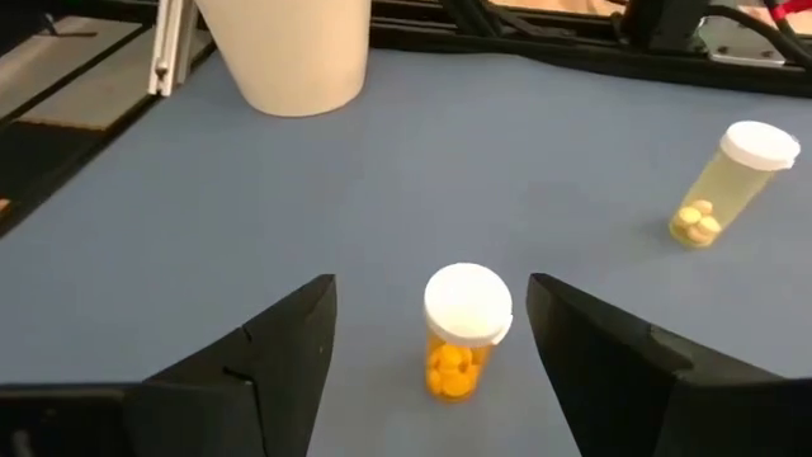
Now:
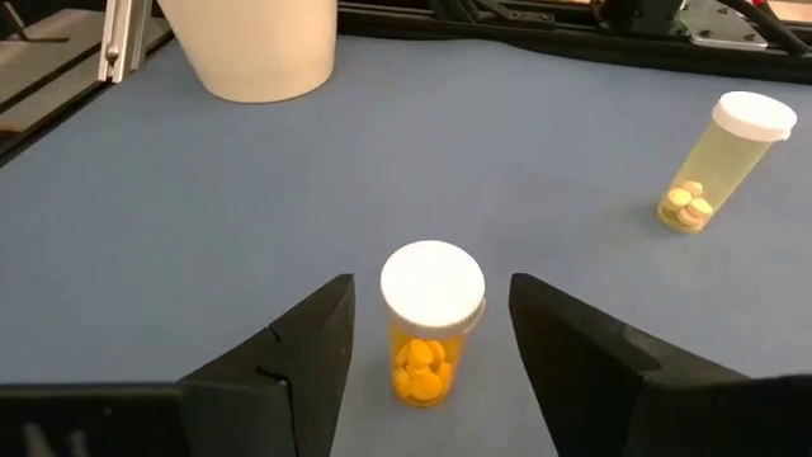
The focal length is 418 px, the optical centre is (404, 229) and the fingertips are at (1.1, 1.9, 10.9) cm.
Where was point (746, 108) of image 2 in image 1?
[752, 139]
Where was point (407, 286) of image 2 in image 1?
[444, 300]
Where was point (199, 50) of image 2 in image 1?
[240, 62]
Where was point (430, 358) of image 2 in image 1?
[459, 360]
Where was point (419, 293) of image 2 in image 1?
[453, 307]
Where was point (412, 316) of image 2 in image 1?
[448, 327]
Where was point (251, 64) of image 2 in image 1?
[290, 80]
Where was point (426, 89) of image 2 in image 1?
[453, 104]
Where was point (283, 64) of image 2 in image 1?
[318, 77]
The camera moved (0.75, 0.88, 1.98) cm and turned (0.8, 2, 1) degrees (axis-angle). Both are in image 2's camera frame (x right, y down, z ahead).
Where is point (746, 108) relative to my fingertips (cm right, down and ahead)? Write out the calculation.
Same point in image 1: (752, 139)
Lens distortion: small
With the camera's turn undone = (752, 139) rotated by (-0.8, -2, -1) degrees = (726, 142)
Disparity in y = 142 − 108 = 34 px
Pixels from centre = 142 − 229 = -87 px
Depth = (focal length × move down − pixels from centre × move ahead) ÷ disparity = (418 × 0.88 − (-87) × 1.98) ÷ 34 = (367.84 − (-172.26)) ÷ 34 = 540.1 ÷ 34 = 15.9 cm
Right of the camera ≈ 13.2 cm
Down from the camera ≈ -4.7 cm
Offset = (right, down, depth) − fingertips = (13.2, -4.7, 15.9) − (1.1, 1.9, 10.9) = (12.1, -6.6, 5.0) cm
Between the fingers? no
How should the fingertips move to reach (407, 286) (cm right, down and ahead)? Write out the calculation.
Same point in image 1: (444, 300)
Lens distortion: small
With the camera's turn undone = (444, 300) rotated by (-0.8, -2, -1) degrees = (431, 305)
Disparity in x = 431 − 407 = 24 px
Pixels from centre = 431 − 404 = 27 px
Depth = (focal length × move right − pixels from centre × move ahead) ÷ disparity = (418 × 0.75 − 27 × 1.98) ÷ 24 = (313.5 − 53.46) ÷ 24 = 260.04 ÷ 24 = 10.8 cm
Right of the camera = (x − centre x) × depth ÷ focal length = (407 − 404) × 10.8 ÷ 418 = 0.1 cm
Down from the camera = (y − centre y) × depth ÷ focal length = (286 − 229) × 10.8 ÷ 418 = 1.5 cm
Offset = (right, down, depth) − fingertips = (0.1, 1.5, 10.8) − (1.1, 1.9, 10.9) = (-1.0, -0.4, -0.1) cm
Between the fingers? yes
